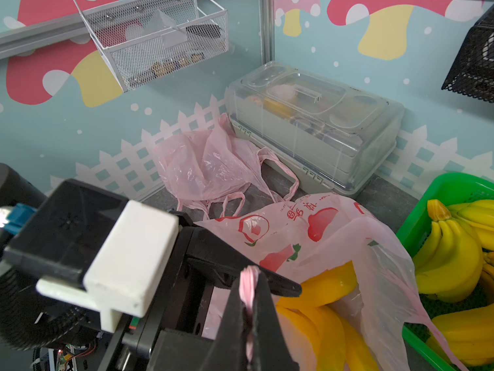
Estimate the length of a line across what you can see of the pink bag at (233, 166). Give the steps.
Physical size ~ 28.4 cm
Edges: (172, 193), (271, 150)
Apparent size = sqrt((271 - 172)**2 + (193 - 150)**2) = 108 px
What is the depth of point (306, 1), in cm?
59.1
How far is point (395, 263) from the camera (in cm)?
25.3
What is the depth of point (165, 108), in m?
0.647
